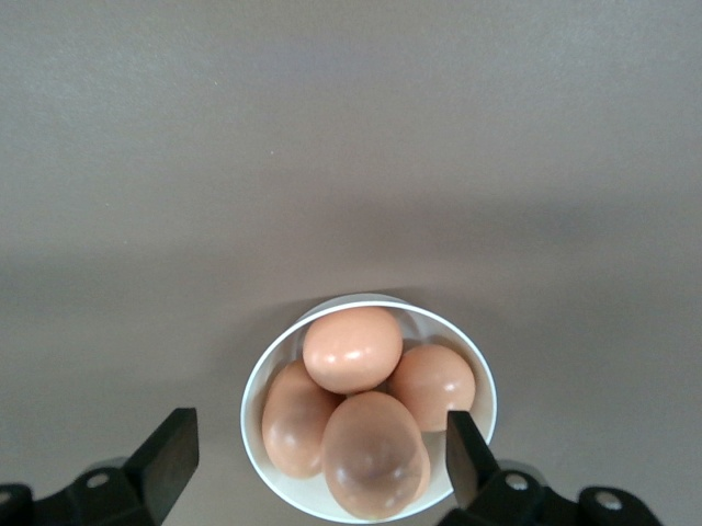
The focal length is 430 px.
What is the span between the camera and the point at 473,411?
0.206m

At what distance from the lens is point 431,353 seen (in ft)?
0.653

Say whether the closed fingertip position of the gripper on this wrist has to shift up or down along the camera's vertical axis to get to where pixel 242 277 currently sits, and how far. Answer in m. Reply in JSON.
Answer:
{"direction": "up", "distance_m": 0.053}

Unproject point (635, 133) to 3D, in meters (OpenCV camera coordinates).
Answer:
(0.142, -0.066, 0.211)

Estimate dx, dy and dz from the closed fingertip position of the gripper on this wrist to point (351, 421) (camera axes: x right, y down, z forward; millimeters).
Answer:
(10, 5, 11)

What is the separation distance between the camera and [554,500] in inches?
4.09

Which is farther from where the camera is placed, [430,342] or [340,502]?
[430,342]

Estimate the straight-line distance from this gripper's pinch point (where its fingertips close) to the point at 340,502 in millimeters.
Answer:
33

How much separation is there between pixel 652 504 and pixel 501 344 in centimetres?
16.0

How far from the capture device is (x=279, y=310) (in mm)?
224

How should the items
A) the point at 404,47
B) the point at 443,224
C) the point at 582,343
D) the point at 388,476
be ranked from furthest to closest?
the point at 582,343 → the point at 443,224 → the point at 404,47 → the point at 388,476

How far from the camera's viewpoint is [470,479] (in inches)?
4.61

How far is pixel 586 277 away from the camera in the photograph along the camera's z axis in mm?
230

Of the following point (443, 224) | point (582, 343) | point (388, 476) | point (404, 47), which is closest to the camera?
point (388, 476)

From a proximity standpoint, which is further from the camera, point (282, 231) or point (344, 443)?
point (282, 231)

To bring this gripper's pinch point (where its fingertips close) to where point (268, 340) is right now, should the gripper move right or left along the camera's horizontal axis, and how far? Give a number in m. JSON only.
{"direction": "left", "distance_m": 0.035}

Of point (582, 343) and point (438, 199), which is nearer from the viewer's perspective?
point (438, 199)

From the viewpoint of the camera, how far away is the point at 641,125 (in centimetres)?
21.1

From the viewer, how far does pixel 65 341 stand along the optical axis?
0.221 metres

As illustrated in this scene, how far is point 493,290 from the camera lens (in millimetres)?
228

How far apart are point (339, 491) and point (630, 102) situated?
0.224 metres

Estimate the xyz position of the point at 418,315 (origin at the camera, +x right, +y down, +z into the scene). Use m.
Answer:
(0.032, 0.025, 0.209)

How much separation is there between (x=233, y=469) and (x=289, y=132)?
0.194m

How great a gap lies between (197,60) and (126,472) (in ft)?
0.552

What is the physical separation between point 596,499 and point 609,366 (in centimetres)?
17.6

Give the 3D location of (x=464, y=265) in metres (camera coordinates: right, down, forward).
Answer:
(0.058, 0.000, 0.224)

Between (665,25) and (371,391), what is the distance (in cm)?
22.0
